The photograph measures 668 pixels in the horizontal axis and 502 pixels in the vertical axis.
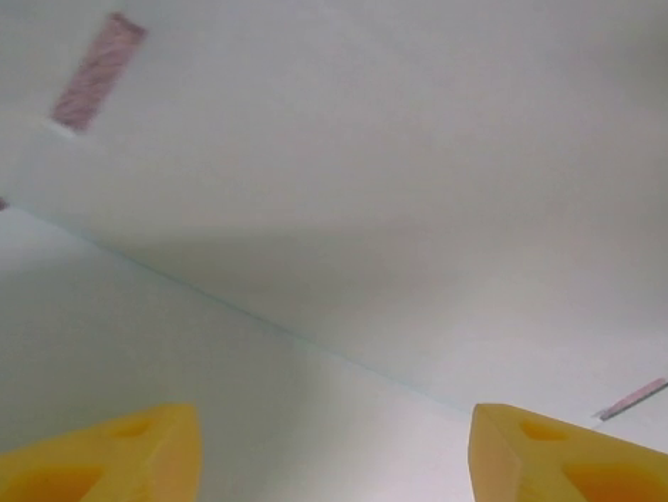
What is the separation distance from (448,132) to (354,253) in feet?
0.09

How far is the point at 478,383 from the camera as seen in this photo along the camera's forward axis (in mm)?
126

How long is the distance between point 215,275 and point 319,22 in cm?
4.5

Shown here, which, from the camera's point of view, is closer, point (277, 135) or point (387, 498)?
point (277, 135)

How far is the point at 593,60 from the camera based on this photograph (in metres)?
0.08

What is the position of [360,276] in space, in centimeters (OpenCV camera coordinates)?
(0.5, 0.5, 10.2)

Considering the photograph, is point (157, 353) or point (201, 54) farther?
point (157, 353)

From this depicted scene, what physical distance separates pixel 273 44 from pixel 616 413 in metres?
0.12

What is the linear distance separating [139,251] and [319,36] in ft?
0.14

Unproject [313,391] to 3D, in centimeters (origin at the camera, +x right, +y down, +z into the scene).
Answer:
(-0.4, 2.8, 11.4)

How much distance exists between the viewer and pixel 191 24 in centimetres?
7.0

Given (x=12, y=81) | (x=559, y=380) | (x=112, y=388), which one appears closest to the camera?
(x=12, y=81)

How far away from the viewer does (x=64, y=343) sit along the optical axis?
0.293 ft

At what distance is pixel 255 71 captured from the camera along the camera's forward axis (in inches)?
2.95

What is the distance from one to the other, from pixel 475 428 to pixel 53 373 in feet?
0.23

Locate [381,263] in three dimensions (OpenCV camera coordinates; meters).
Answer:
(0.008, 0.002, 0.101)

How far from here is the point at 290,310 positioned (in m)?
0.10

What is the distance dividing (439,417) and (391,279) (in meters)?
0.05

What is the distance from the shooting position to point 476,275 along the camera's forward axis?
0.346 ft

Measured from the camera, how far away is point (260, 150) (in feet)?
0.27

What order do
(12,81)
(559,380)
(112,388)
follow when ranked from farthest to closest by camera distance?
(559,380) → (112,388) → (12,81)

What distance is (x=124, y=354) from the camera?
0.309 feet

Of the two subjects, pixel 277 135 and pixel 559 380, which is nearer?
pixel 277 135
